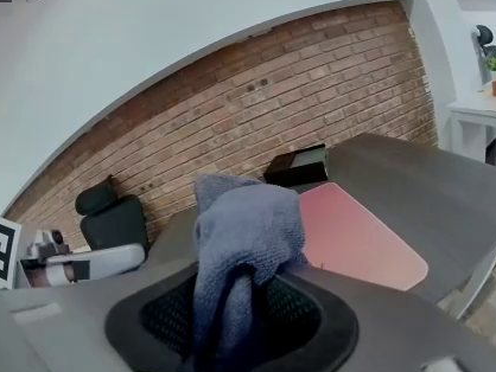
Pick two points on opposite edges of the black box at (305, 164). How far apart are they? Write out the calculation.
Real size ≈ 25.3 cm
Endpoints: (265, 172), (327, 161)
Size in the image = √((327 − 265)² + (172 − 161)²) = 63 px
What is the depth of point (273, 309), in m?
0.078
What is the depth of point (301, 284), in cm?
6.5
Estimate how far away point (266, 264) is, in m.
0.076
